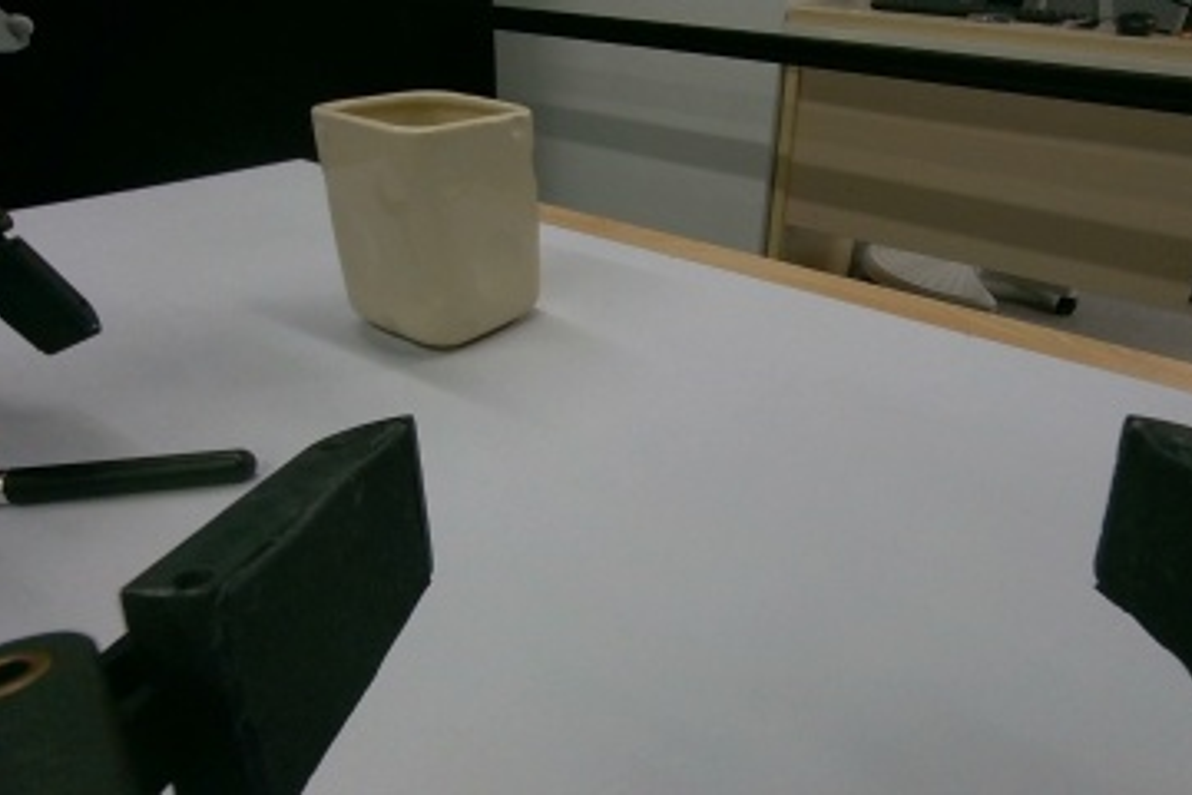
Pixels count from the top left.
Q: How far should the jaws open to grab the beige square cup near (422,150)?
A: Best guess: 9.5 centimeters.
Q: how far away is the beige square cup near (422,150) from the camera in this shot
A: Looks like 30.0 centimeters.
